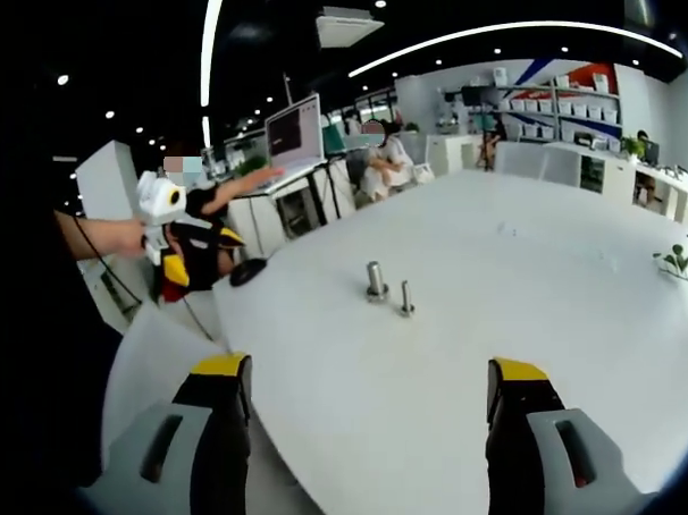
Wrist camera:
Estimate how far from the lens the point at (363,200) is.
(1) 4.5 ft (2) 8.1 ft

2

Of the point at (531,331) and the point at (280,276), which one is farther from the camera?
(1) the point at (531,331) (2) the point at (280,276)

2

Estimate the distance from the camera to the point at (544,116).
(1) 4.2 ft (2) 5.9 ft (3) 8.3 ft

3

